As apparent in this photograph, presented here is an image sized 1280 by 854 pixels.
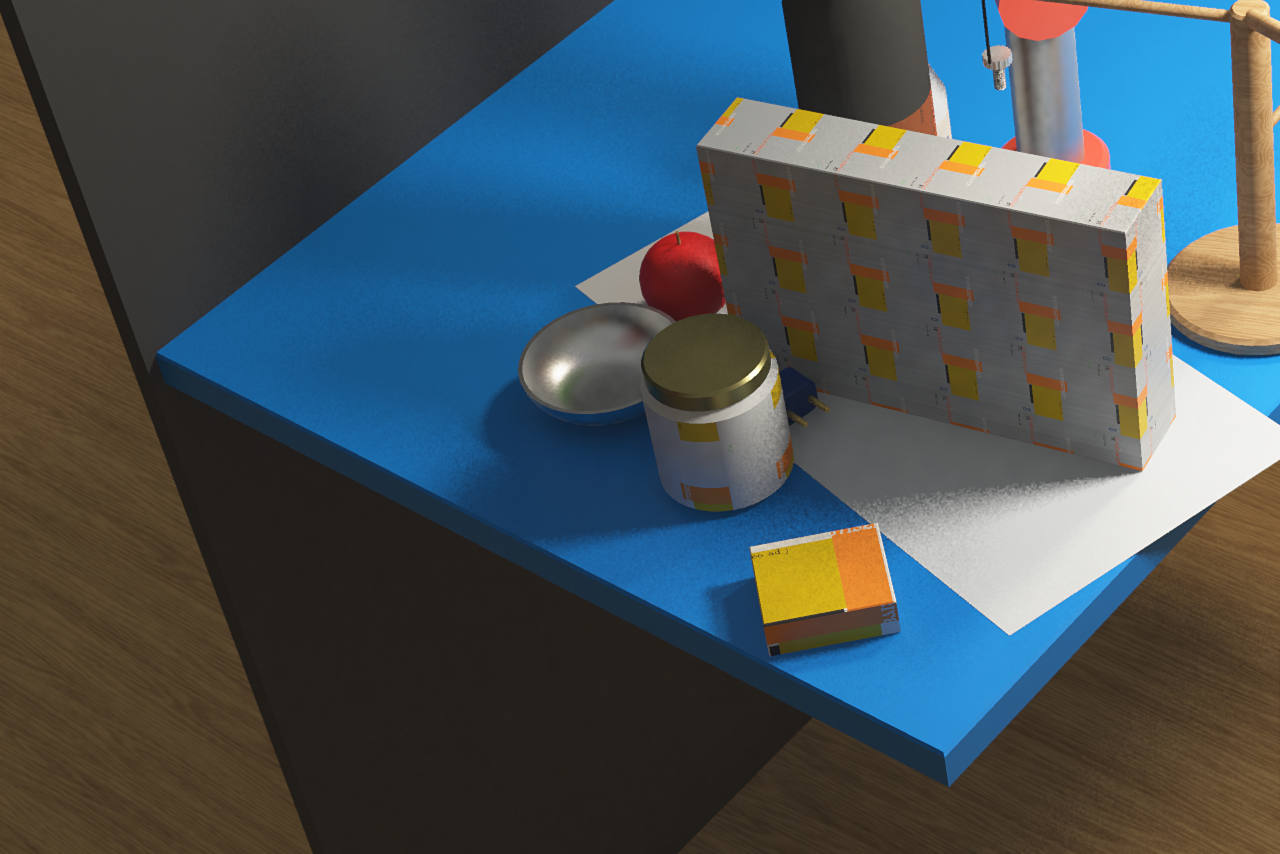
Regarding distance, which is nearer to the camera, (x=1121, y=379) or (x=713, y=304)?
(x=1121, y=379)

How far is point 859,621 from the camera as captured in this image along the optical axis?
172.9 cm

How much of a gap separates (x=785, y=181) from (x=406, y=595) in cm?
70.9

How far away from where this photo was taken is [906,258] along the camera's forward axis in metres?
1.790

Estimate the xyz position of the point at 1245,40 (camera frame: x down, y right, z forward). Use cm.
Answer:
(-23.7, 37.1, 176.8)

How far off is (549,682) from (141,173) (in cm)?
75.1

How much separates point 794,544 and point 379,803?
788 millimetres

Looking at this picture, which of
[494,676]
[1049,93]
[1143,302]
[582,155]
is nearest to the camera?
[1143,302]

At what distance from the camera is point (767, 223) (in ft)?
6.017

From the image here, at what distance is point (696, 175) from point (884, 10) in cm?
33.7

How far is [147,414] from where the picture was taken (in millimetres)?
3498

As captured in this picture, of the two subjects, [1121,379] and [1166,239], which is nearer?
[1121,379]

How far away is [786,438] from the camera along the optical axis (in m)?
1.838

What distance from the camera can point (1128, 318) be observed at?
1.727m

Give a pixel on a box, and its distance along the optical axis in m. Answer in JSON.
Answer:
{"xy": [824, 589], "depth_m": 1.739}

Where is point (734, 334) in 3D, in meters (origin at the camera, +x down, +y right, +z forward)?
(-0.058, 0.059, 1.815)

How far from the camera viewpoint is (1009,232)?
1.731 meters

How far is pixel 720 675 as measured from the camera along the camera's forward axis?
2785 mm

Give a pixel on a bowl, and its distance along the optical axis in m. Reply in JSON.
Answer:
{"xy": [591, 362], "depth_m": 1.972}
